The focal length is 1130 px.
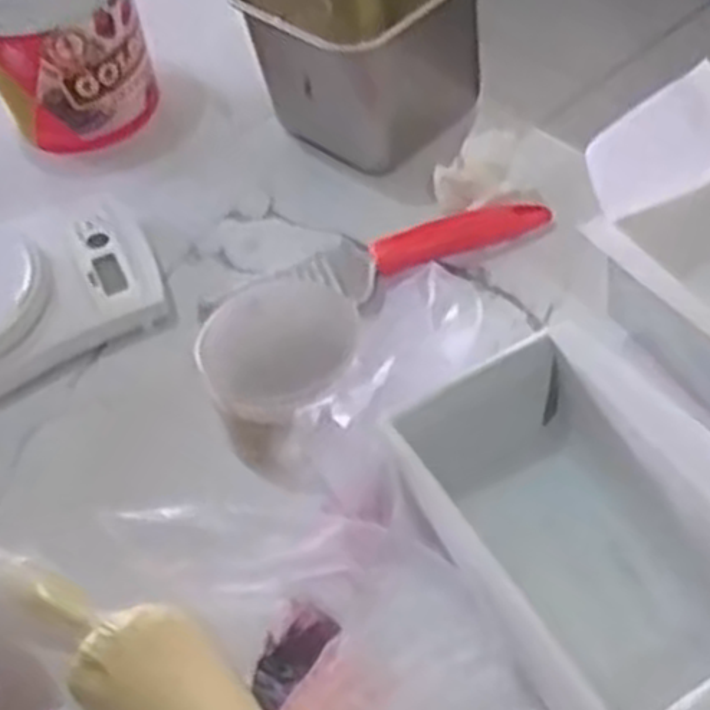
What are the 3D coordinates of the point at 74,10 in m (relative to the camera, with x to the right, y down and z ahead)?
(-0.171, -0.210, 0.752)

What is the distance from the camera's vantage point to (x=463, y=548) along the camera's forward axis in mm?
533

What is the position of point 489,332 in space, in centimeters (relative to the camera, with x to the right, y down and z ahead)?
(8.0, -1.3, 67.1)

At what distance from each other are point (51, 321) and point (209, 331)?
0.127 m

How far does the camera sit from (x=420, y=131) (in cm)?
77.9

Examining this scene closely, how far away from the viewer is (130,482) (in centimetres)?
65.2

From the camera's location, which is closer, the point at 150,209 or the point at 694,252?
the point at 694,252

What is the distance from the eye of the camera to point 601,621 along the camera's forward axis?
54.9cm

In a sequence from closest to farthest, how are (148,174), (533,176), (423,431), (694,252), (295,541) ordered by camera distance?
(295,541)
(423,431)
(694,252)
(533,176)
(148,174)

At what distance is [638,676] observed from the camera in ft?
1.722

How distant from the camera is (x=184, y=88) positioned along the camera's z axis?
848 millimetres

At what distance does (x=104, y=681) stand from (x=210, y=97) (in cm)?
46.1

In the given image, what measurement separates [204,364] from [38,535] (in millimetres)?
132

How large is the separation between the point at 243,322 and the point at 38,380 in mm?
144

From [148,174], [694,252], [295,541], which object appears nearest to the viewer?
[295,541]

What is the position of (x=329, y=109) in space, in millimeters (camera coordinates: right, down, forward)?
(-14, -155, 747)

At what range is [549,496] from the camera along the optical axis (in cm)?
59.0

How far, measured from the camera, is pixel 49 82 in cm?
77.3

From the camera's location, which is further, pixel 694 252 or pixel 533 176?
pixel 533 176

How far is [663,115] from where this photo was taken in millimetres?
614

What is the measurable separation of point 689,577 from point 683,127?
25.2 centimetres

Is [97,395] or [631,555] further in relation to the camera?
[97,395]

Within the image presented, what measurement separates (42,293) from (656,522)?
0.381 meters
